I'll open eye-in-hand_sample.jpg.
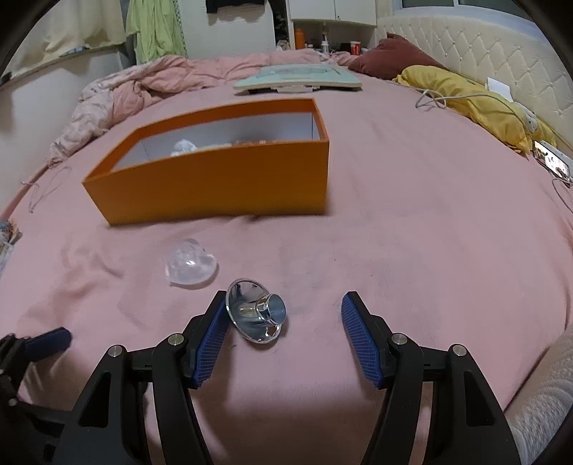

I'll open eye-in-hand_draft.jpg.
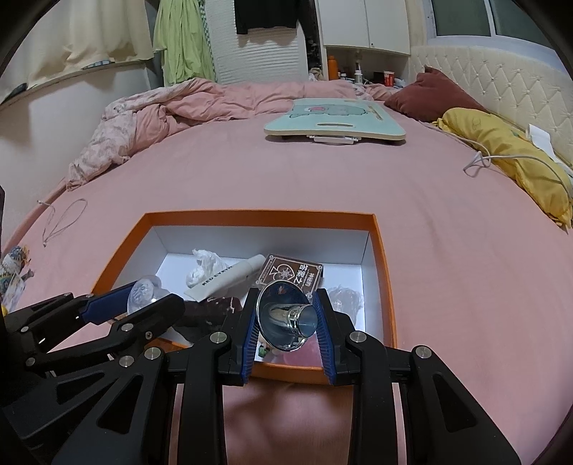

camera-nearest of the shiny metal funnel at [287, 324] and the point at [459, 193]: The shiny metal funnel at [287, 324].
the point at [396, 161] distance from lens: 15.3 inches.
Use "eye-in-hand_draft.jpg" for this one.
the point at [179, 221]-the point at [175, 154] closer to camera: The point at [179, 221].
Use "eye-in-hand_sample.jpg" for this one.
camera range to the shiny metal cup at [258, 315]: 4.1 inches.
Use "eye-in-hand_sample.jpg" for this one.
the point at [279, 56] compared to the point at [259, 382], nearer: The point at [259, 382].
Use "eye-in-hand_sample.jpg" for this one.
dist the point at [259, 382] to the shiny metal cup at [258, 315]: 1.4 inches.
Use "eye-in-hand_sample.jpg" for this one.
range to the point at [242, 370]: 3.9 inches.
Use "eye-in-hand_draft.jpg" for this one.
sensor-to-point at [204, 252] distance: 7.7 inches.
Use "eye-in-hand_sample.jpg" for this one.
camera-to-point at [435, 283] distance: 4.6 inches.
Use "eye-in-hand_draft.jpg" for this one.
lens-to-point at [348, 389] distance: 5.0 inches.
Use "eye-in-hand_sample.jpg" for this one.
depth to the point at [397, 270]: 5.1 inches.
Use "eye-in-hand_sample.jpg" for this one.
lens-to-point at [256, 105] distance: 8.5 inches.
